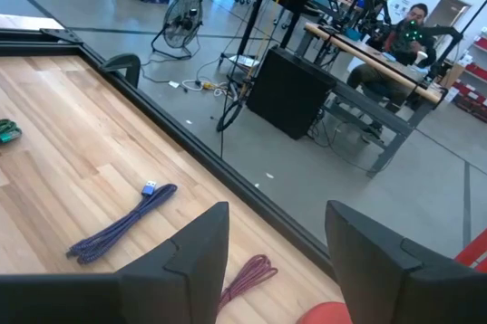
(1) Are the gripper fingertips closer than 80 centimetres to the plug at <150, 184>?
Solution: Yes
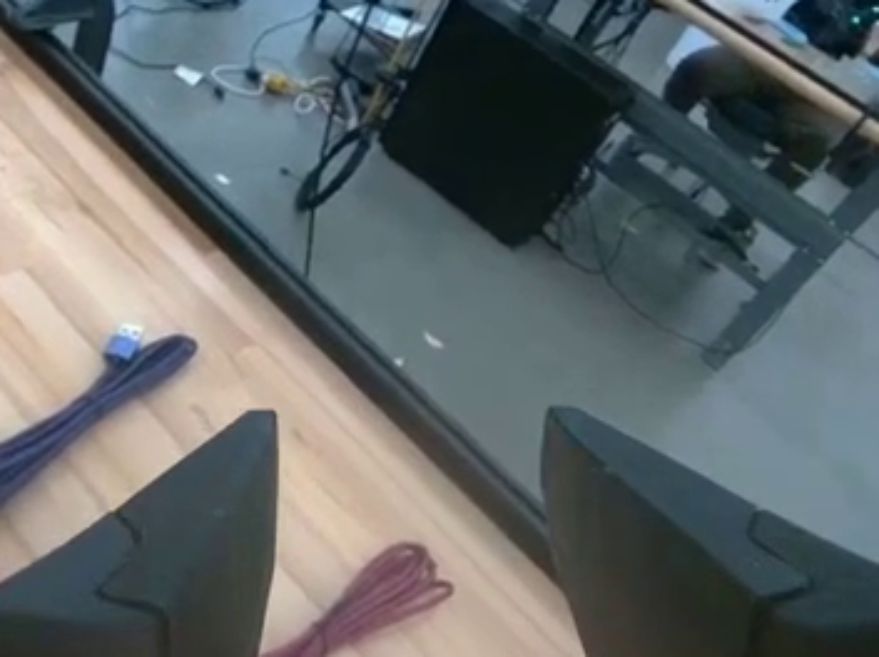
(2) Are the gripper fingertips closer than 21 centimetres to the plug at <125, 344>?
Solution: No
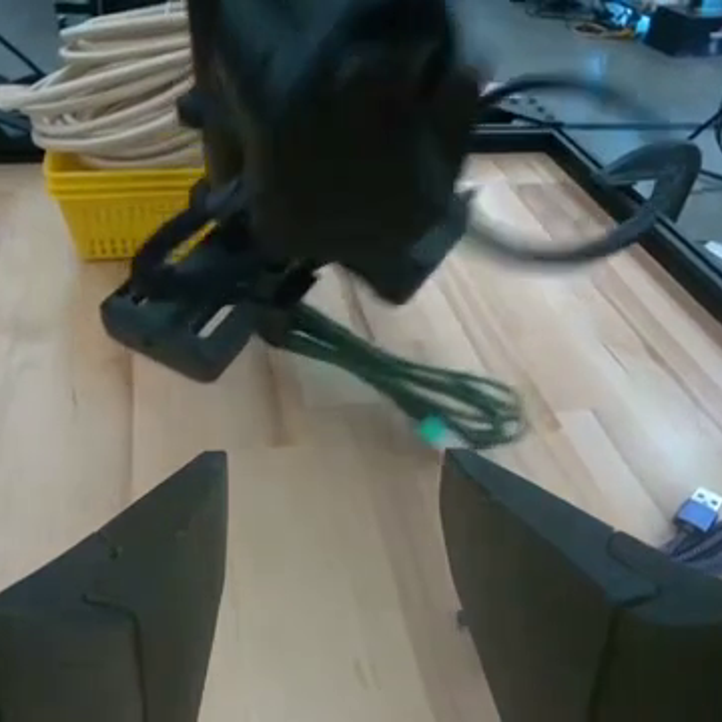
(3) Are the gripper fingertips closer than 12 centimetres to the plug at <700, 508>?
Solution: No
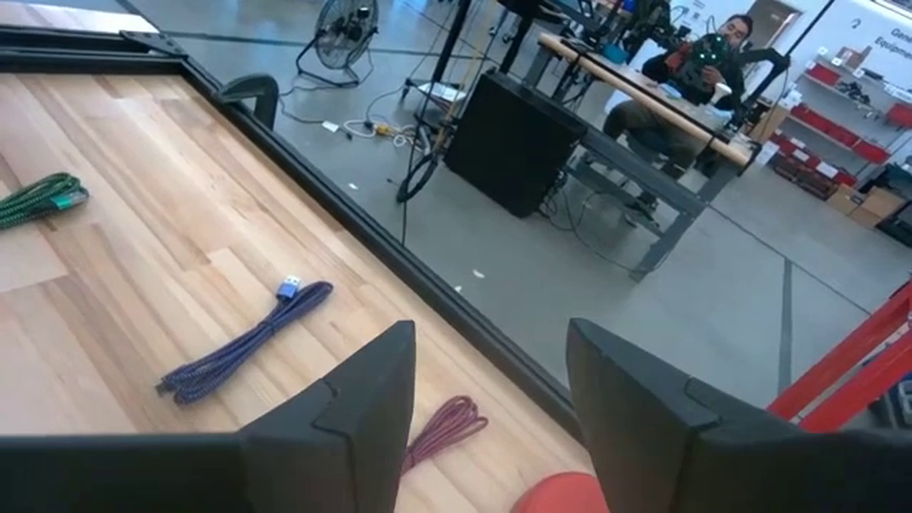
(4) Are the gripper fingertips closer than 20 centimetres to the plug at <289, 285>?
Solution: No
